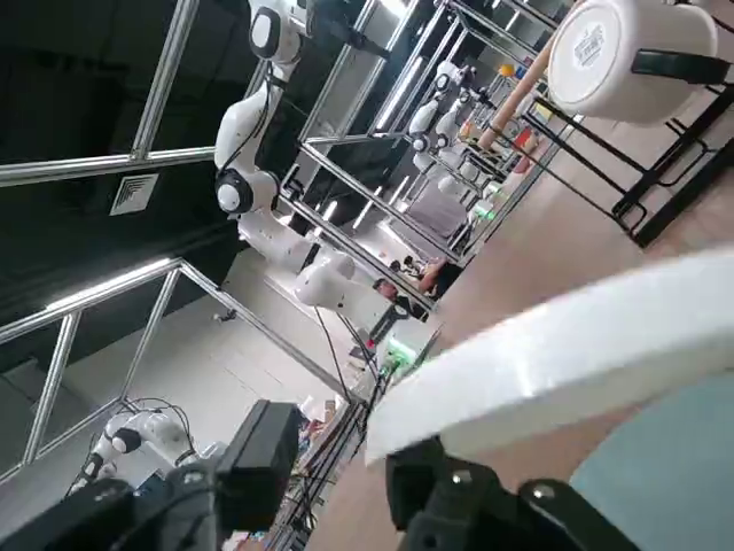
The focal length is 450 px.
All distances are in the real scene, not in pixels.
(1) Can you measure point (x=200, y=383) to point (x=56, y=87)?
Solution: About 3.16 m.
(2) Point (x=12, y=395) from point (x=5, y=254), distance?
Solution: About 1.39 m.
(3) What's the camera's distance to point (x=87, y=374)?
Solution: About 4.52 m.
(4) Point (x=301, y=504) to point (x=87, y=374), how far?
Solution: About 3.91 m.
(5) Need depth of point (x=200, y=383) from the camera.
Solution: About 4.93 m.
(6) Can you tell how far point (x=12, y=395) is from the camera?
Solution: About 3.96 m.
